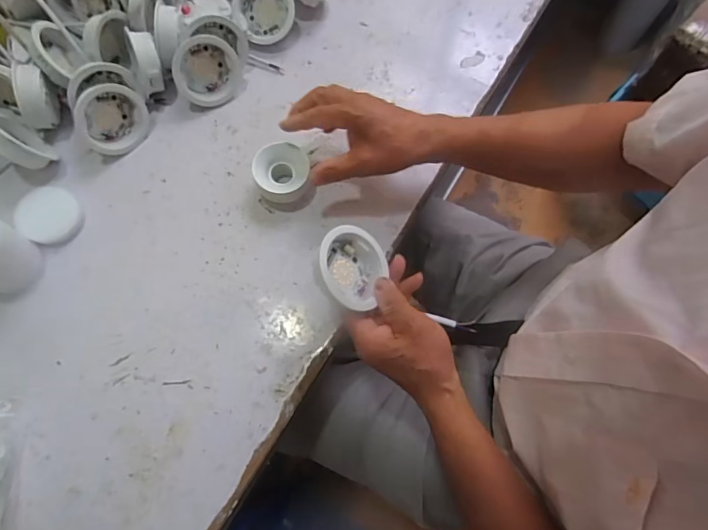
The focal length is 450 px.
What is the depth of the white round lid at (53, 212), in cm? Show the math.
Endpoints: (13, 216), (84, 216)
Physical size ≈ 7.3 cm
Size in pixels = 84 - 13 = 71 px
Distance = focal length · physical size / size in pixels = 450 · 7.3 / 71 = 46.3 cm
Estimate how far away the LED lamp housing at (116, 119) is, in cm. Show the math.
Endpoints: (73, 119), (150, 119)
Physical size ≈ 8.2 cm
Size in pixels = 150 - 73 = 77 px
Distance = focal length · physical size / size in pixels = 450 · 8.2 / 77 = 47.9 cm
